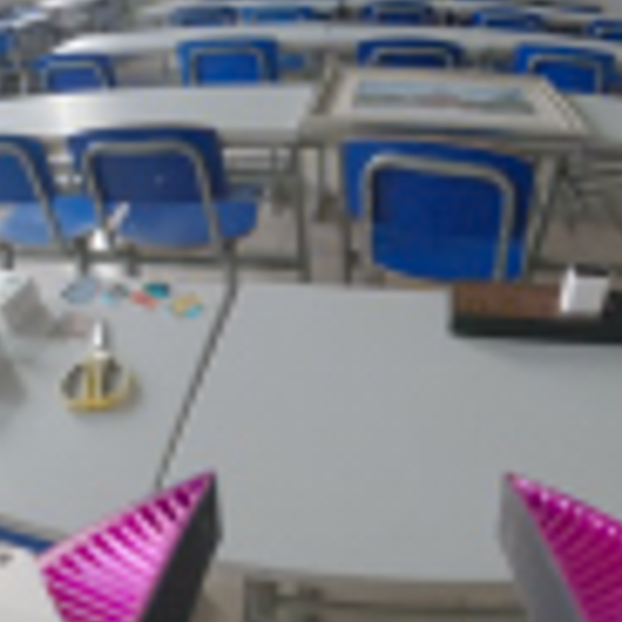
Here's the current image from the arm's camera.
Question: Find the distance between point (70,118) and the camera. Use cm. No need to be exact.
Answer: 141 centimeters

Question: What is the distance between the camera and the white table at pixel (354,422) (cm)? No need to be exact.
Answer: 57 centimeters

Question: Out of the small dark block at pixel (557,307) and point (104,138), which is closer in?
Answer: The small dark block at pixel (557,307)

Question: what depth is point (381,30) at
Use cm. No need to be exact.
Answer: 219 centimeters

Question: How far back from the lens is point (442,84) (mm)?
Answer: 1462 millimeters

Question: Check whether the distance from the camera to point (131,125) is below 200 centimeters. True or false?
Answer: True

